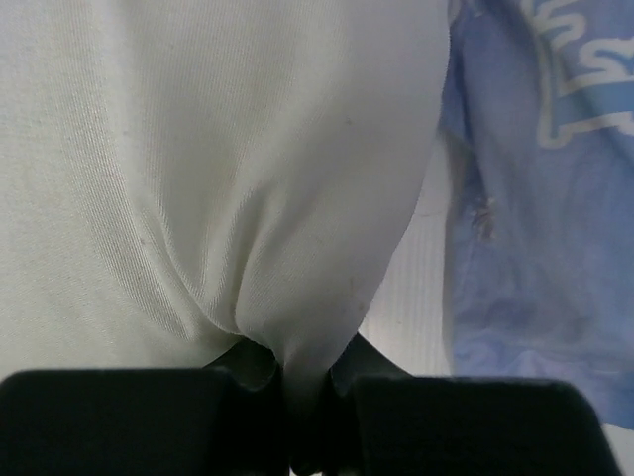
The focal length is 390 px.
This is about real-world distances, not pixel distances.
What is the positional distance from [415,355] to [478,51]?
18.1 centimetres

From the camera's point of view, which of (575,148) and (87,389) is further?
(575,148)

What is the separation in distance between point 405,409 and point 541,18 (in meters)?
0.206

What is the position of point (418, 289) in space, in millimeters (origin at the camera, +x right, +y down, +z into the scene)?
(65, 31, 249)

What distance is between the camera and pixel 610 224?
154 mm

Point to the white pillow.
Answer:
(228, 149)

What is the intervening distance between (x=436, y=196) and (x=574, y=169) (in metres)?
0.092

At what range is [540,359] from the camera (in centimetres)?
19.8

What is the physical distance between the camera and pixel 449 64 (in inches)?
8.61

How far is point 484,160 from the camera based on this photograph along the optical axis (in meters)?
0.192

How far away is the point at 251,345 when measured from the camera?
3.56 inches

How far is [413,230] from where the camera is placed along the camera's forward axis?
0.251 m

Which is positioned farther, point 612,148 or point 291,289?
point 612,148

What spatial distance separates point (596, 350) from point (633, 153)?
3.32 inches

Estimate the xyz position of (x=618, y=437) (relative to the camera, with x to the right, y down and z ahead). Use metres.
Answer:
(0.170, 0.110, 0.217)

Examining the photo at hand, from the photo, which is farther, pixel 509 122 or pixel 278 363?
pixel 509 122

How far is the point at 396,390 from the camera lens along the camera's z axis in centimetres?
3.3

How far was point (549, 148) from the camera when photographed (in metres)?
0.169
